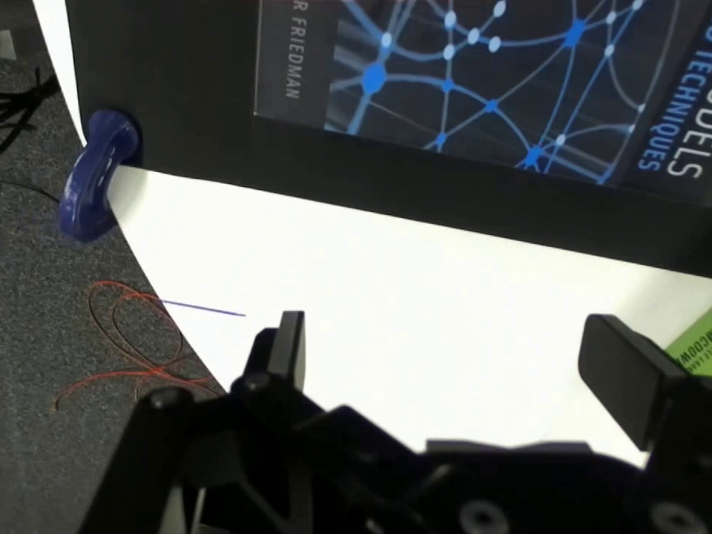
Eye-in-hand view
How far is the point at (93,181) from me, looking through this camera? 293 millimeters.
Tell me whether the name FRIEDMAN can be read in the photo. Yes, the name FRIEDMAN can be read.
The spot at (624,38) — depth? 165 millimeters.
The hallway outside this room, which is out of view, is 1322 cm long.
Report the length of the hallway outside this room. The hallway outside this room is 1322 cm long.
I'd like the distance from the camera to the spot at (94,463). 1789 millimeters.
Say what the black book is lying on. The black book is lying on the white tabletop.
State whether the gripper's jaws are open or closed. Open
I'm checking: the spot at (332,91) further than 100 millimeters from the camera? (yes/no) Yes.
